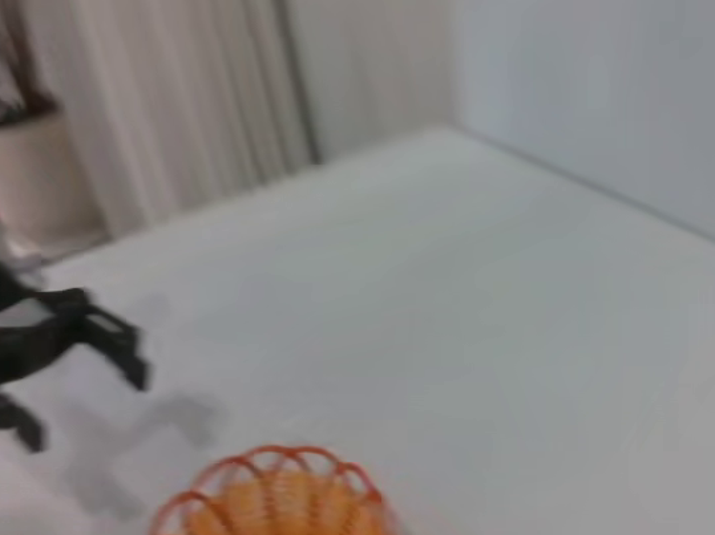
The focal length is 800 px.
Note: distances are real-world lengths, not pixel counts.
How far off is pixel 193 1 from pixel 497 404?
5.310ft

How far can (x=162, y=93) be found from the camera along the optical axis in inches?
77.18

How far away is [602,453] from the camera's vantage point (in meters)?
0.441

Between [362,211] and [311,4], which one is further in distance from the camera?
[311,4]

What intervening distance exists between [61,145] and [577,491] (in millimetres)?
2158

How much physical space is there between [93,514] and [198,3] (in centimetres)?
160.8

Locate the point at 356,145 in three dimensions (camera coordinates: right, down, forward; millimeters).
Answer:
(-1, -262, 1720)

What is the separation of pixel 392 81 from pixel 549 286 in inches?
35.03

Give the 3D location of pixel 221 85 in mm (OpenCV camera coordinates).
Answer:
(-338, -453, 2004)

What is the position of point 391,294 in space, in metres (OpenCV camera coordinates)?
(0.026, 0.021, 0.623)

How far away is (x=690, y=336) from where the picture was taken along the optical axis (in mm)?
509

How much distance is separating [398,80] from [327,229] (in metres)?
0.709

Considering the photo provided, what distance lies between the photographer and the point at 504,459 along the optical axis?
452 millimetres

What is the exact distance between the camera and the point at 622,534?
39.5 centimetres

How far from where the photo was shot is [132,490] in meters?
0.495

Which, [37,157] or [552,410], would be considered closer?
[552,410]

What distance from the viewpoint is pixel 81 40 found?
1.856 metres

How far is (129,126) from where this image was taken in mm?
1974

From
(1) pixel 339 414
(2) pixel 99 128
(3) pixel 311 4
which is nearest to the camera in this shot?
(1) pixel 339 414

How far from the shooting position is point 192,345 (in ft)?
2.038

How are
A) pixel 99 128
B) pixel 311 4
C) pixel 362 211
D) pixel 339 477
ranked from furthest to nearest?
pixel 99 128, pixel 311 4, pixel 362 211, pixel 339 477

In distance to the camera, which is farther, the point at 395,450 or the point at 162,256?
the point at 162,256

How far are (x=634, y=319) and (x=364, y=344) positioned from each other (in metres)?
0.182
